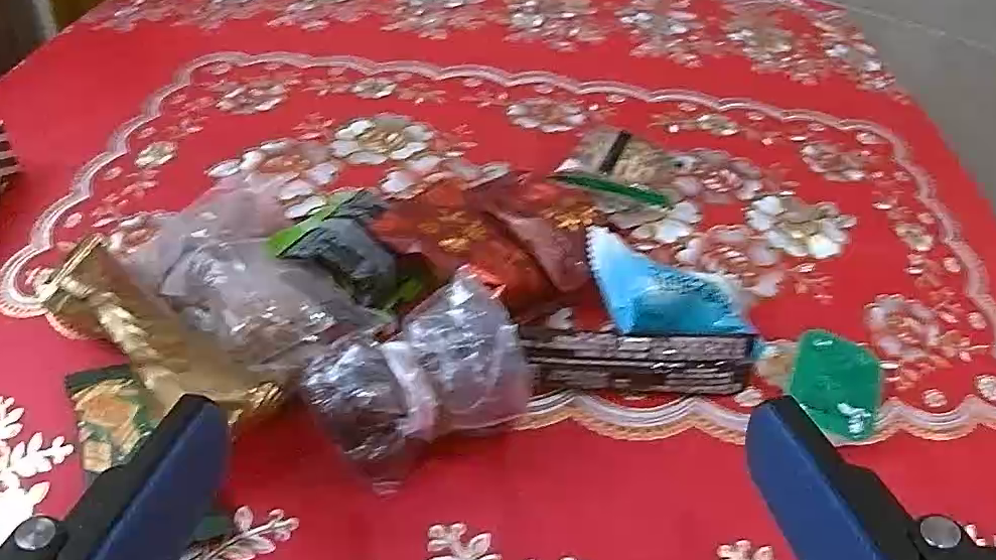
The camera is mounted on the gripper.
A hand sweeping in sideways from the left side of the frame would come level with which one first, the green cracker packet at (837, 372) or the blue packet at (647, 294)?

the blue packet

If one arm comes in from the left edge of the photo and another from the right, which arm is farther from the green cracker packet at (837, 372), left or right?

left

